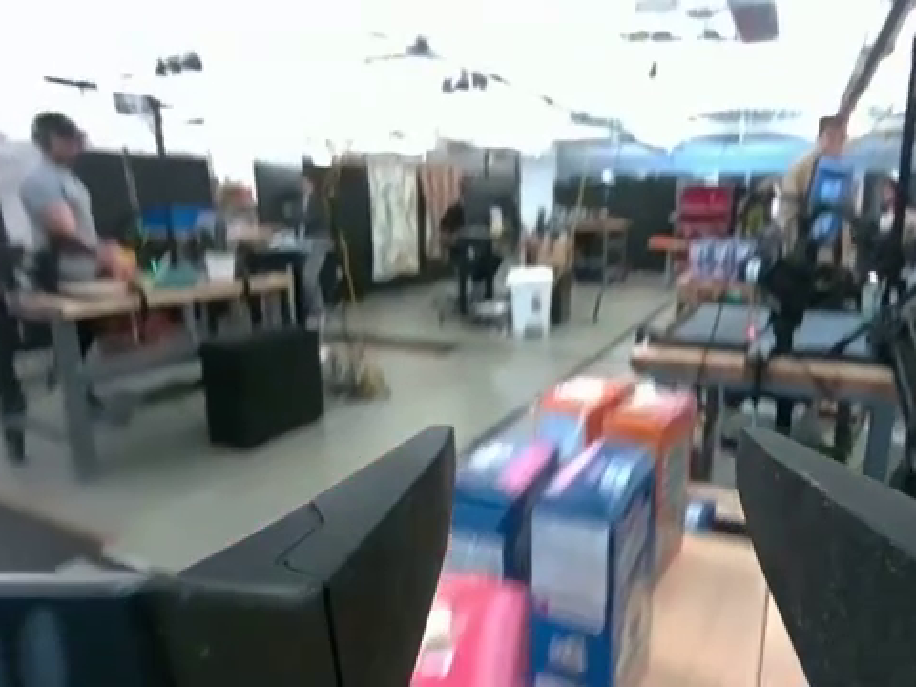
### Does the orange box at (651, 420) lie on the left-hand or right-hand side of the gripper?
Right.

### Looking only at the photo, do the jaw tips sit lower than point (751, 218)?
Yes.

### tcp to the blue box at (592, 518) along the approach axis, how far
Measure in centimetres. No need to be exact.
13 cm.

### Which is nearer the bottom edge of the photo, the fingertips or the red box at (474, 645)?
The red box at (474, 645).

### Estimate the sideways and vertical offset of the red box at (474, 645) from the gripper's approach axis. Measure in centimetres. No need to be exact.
3 cm to the left; 9 cm down.

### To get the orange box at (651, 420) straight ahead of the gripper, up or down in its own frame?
Down.

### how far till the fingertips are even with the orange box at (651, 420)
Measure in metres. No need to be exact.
0.26 m.

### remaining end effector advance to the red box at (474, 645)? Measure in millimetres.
47 mm.

